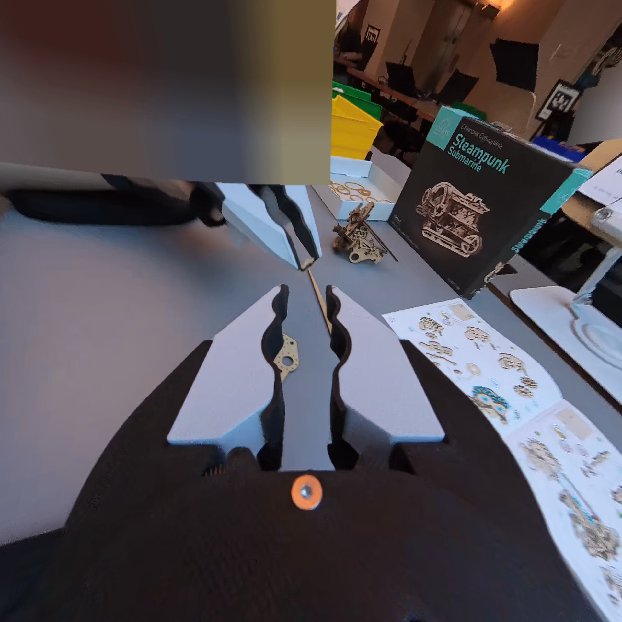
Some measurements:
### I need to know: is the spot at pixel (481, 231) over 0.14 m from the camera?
yes

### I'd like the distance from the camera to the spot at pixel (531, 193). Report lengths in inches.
10.7 in from the camera.

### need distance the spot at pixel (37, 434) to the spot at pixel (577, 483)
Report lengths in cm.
Approximately 39.6 cm.

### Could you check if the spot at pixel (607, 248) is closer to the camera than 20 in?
no

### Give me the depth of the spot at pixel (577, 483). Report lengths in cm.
Approximately 21.5 cm.

